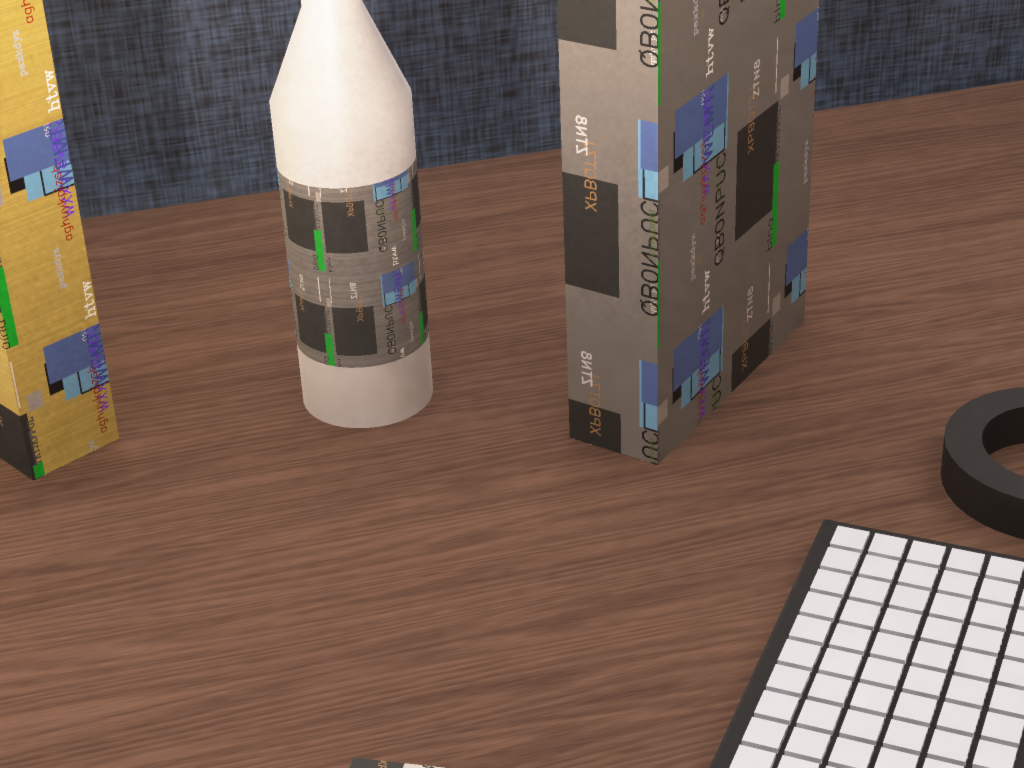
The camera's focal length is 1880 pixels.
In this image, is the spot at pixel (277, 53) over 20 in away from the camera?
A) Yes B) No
A
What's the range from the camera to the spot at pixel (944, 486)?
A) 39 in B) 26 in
A
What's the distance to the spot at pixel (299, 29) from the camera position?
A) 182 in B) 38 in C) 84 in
B
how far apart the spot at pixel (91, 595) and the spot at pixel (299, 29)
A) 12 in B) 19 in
A
